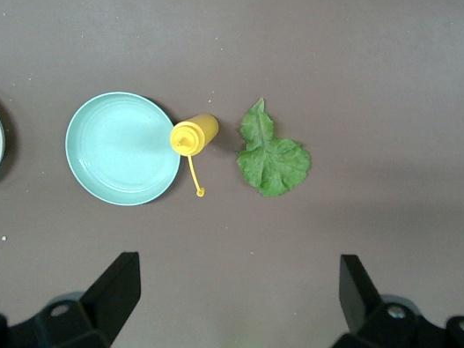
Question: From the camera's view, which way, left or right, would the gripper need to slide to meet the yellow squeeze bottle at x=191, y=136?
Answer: Left.

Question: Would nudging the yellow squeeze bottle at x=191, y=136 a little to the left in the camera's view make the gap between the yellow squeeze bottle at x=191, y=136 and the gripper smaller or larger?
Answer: Larger.

